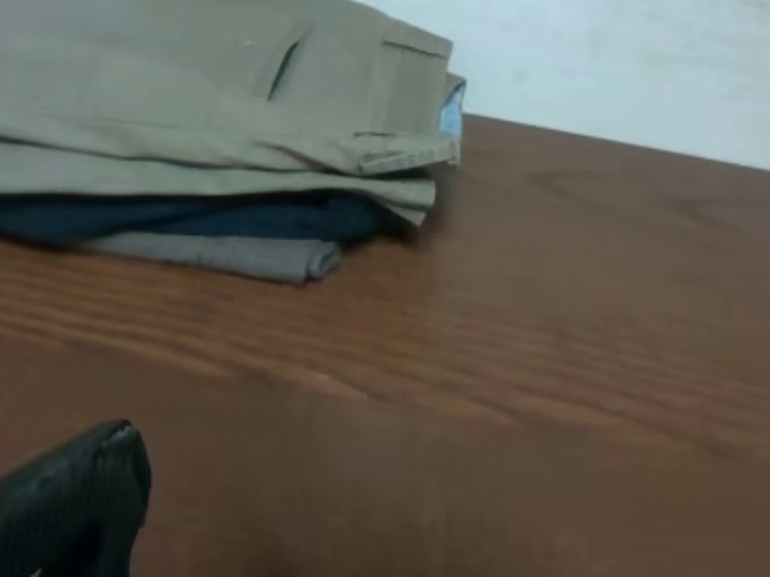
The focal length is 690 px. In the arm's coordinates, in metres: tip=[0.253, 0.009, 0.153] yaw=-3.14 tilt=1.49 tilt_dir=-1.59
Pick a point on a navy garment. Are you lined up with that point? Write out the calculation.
Navy garment: pixel (153, 217)
Going straight down, the gripper lands: below the image
Offset right in the image ~ -0.140 m
Offset up in the image ~ 0.237 m
Image right, in the arm's axes = (cos(yaw), sin(yaw)) = (cos(-3.14), sin(-3.14)) = (-1.000, -0.002)
Image up, in the arm's axes = (-sin(yaw), cos(yaw)) = (0.002, -1.000)
Move = offset right * image right + offset up * image up = -0.140 * (-1.000, -0.002) + 0.237 * (0.002, -1.000) = (0.140, -0.237) m
New position = tip + move = (0.253, 0.009) + (0.140, -0.237) = (0.393, -0.228) m
Length of the move = sqrt(0.140**2 + (-0.237)**2) = 0.275 m
Lined up (within 0.02 m)? 0.275 >= 0.02, so no
